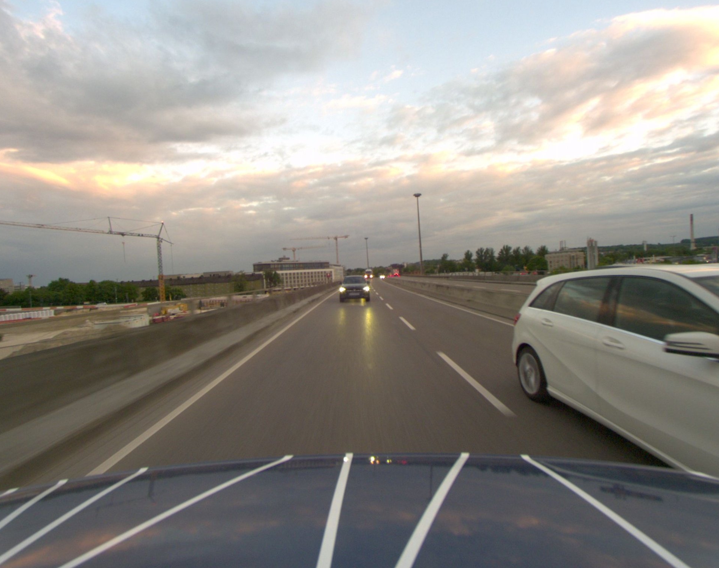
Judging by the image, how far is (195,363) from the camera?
625 cm

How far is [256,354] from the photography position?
25.3ft

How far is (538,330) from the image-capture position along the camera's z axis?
410 cm

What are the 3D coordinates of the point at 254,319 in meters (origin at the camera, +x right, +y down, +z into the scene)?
(-3.45, 1.16, 11.16)

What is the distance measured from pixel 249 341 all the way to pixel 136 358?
131 inches

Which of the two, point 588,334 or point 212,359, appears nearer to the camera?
point 588,334

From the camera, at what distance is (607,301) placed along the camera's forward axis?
143 inches

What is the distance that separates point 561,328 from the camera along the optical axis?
11.6 ft

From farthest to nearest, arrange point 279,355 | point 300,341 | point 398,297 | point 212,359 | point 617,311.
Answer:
point 398,297
point 300,341
point 279,355
point 212,359
point 617,311

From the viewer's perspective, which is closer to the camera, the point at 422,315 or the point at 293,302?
the point at 422,315

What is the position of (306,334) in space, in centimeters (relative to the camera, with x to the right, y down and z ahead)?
(-158, 150, 1014)

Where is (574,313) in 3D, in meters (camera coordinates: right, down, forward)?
(2.14, 0.29, 3.49)

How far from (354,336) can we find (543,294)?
6161 mm

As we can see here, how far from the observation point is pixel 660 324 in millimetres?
4021

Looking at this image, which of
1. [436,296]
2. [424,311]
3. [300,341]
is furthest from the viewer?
[436,296]

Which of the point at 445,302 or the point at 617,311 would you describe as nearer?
the point at 617,311

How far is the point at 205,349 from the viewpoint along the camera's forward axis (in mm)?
7377

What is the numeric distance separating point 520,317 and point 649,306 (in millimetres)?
1464

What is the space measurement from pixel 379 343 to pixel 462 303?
9.73 m

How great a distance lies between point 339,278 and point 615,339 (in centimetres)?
5022

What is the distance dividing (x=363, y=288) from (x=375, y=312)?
594 centimetres

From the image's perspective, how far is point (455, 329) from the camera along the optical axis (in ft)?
34.0

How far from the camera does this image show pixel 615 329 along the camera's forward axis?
160 inches
